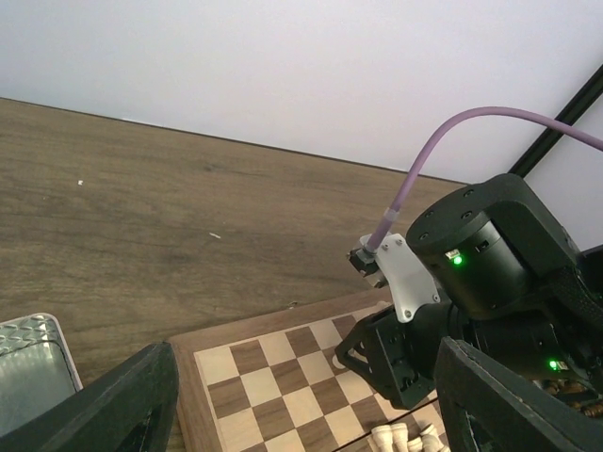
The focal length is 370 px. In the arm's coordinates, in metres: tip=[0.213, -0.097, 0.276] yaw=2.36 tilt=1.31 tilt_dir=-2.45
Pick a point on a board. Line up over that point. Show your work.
Board: pixel (265, 386)
Where the gripper would land: below the image
Gap right in the image ≈ 0.046 m
Gap up in the image ≈ 0.110 m
Image right, in the arm's axes = (cos(yaw), sin(yaw)) = (cos(2.36), sin(2.36)) = (-0.710, 0.704)
Image up, in the arm's axes = (-sin(yaw), cos(yaw)) = (-0.704, -0.710)
Move = gap right * image right + gap up * image up = 0.046 * (-0.710, 0.704) + 0.110 * (-0.704, -0.710) = (-0.110, -0.046) m
New position = tip + move = (0.213, -0.097) + (-0.110, -0.046) = (0.103, -0.143) m
Length of the move = sqrt((-0.110)^2 + (-0.046)^2) = 0.119 m
Lined up to begin with (within 0.02 m)? 0.119 >= 0.02, so no
